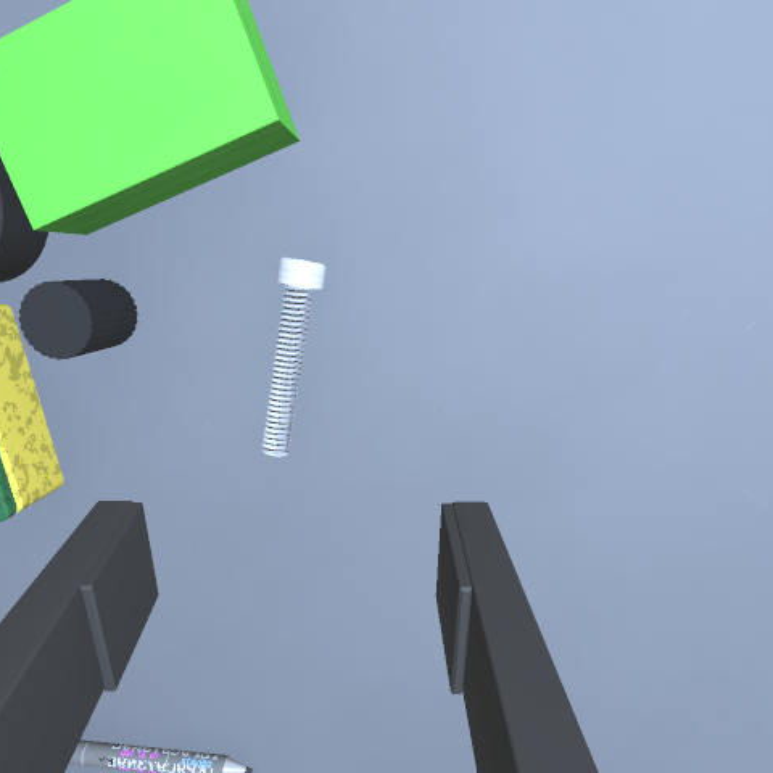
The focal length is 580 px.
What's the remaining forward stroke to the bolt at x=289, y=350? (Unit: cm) 11.5 centimeters
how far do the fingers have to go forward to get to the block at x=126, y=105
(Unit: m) 0.116 meters
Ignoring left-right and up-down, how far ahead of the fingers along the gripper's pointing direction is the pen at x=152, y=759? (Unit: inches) 3.6 inches
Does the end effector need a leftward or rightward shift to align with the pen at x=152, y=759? left
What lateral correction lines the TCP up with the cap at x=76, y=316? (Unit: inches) left by 3.1 inches
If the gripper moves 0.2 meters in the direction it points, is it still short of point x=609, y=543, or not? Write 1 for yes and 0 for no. 0
